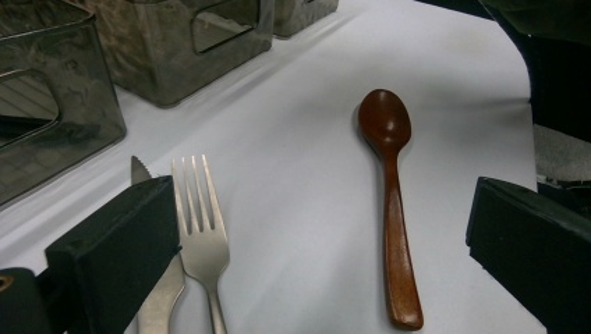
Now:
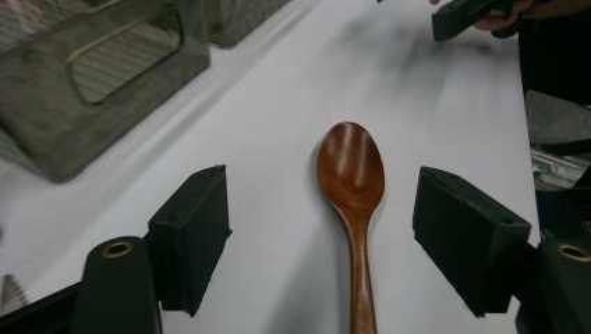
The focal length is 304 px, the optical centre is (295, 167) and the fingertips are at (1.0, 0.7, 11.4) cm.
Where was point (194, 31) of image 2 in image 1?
[266, 17]
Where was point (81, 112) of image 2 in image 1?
[191, 56]
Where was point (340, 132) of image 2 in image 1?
[376, 96]
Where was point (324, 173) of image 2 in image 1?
[363, 120]
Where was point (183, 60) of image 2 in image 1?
[254, 38]
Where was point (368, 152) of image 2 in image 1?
[398, 109]
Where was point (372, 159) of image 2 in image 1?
[401, 113]
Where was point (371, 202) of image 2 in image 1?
[400, 140]
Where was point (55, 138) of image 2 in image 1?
[172, 71]
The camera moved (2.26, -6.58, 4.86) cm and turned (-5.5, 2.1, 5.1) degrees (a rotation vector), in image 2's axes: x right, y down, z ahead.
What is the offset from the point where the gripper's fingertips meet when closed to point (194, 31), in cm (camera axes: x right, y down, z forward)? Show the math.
In image 1: (266, 17)
Lens distortion: small
Corrected for the turn = (266, 17) rotated by (5.5, -2.1, -5.1) degrees = (237, -18)
Disparity in y = -18 - 31 = -49 px
Pixels from centre = -18 - 167 = -185 px
Depth = (focal length · move down - pixels from centre · move ahead) / disparity = (304 · (-6.58) - (-185) · 4.86) / (-49) = (-2000.32 - (-899.1)) / (-49) = -1101.22 / (-49) = 22.5 cm
Right of the camera = (x - centre x) · depth / focal length = (194 - 295) · 22.5 / 304 = -7.5 cm
Down from the camera = (y - centre y) · depth / focal length = (31 - 167) · 22.5 / 304 = -10.1 cm
Offset = (right, down, depth) - fingertips = (-7.5, -10.1, 22.5) - (1.0, 0.7, 11.4) = (-8.5, -10.8, 11.1) cm
Between the fingers? no
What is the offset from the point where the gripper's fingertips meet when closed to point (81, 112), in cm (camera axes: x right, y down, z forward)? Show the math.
In image 1: (191, 56)
Lens distortion: small
Corrected for the turn = (191, 56) rotated by (5.5, -2.1, -5.1) degrees = (163, 31)
Disparity in x = 163 - 81 = 82 px
Pixels from centre = 163 - 295 = -132 px
Depth = (focal length · move right - pixels from centre · move ahead) / disparity = (304 · 2.26 - (-132) · 4.86) / 82 = (687.04 - (-641.52)) / 82 = 1328.56 / 82 = 16.2 cm
Right of the camera ≈ -11.6 cm
Down from the camera ≈ -3.0 cm
Offset = (right, down, depth) - fingertips = (-11.6, -3.0, 16.2) - (1.0, 0.7, 11.4) = (-12.6, -3.7, 4.8) cm
Between the fingers? no
